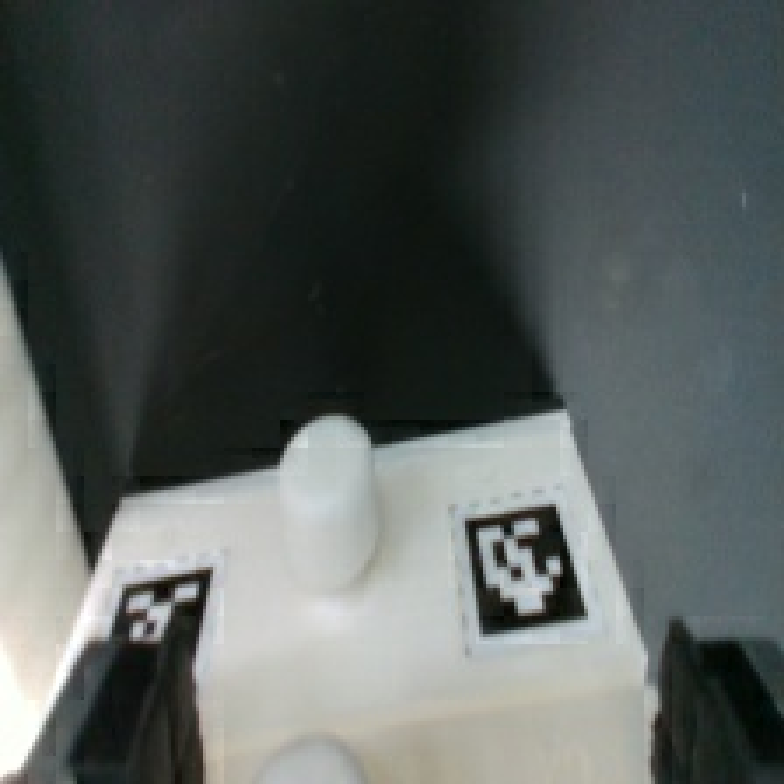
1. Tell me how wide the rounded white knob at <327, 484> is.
1.7 cm
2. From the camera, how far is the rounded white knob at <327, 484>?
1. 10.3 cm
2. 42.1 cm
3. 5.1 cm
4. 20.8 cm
1. 10.3 cm
